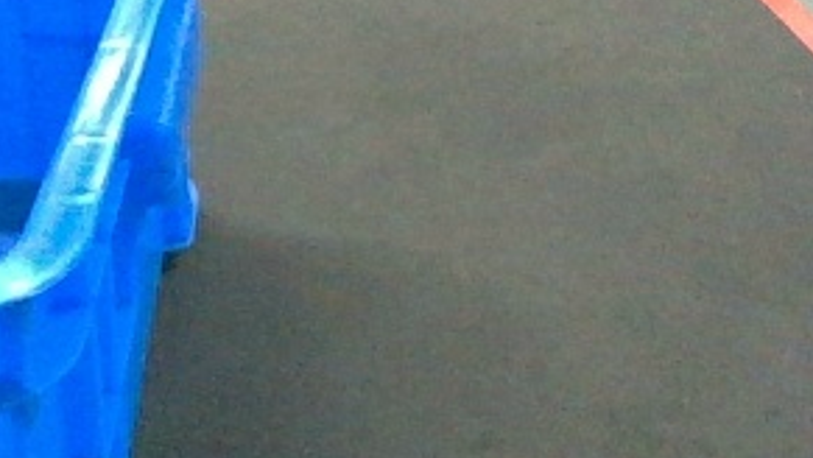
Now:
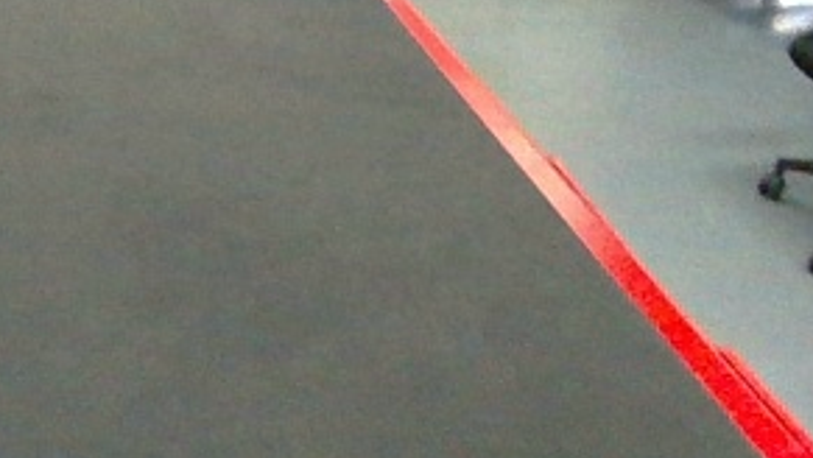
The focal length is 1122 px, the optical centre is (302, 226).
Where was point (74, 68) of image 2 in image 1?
out of view
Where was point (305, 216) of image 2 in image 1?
[549, 50]
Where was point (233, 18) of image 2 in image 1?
out of view
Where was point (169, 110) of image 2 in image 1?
out of view
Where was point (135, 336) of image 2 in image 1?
[369, 129]
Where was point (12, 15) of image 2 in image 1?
out of view
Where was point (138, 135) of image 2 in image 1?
out of view
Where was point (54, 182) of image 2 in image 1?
[301, 10]
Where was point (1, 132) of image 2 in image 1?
out of view
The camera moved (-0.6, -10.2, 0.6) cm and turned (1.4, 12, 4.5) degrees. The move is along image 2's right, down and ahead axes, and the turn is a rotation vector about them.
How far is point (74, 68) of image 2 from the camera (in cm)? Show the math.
Same point in image 1: out of view, so can't triangulate
Estimated depth ~ 101.1 cm
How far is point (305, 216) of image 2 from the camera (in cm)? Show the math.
Same point in image 1: (549, 50)
Lens distortion: small
With the camera's turn undone = (549, 50) rotated by (-1.4, -12, -4.5) degrees = (297, 72)
Shift in y = 72 - 216 = -144 px
Pixels from centre = 72 - 226 = -154 px
Depth = (focal length * move down - pixels from centre * move ahead) / shift = (1122 * (-10.2) - (-154) * 0.6) / (-144) = (-11444.4 - (-92.4)) / (-144) = -11352 / (-144) = 78.8 cm
